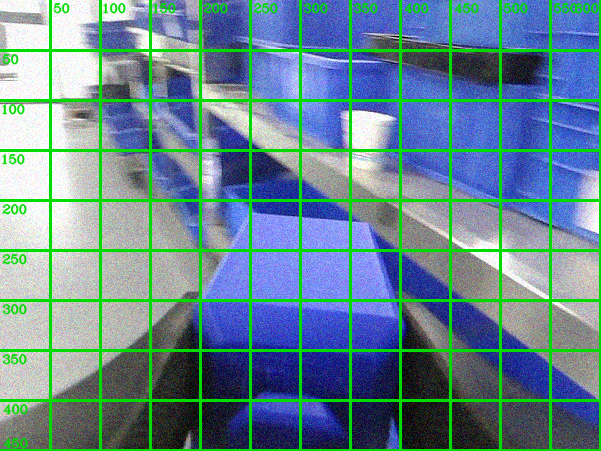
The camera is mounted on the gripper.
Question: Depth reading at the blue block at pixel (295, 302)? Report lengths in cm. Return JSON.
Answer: {"answer_cm": 10.0}

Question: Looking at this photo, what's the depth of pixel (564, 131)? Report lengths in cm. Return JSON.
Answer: {"answer_cm": 57.6}

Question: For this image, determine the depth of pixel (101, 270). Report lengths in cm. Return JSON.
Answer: {"answer_cm": 212.0}

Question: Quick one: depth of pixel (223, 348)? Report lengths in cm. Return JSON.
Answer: {"answer_cm": 9.6}

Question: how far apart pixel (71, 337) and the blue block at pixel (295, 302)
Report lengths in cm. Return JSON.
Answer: {"answer_cm": 183.2}

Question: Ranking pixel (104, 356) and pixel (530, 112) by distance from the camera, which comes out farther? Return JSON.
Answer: {"answer": "pixel (104, 356)"}

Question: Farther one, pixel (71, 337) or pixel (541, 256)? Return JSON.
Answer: {"answer": "pixel (71, 337)"}

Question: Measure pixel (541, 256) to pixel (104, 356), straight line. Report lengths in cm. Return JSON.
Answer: {"answer_cm": 150.0}

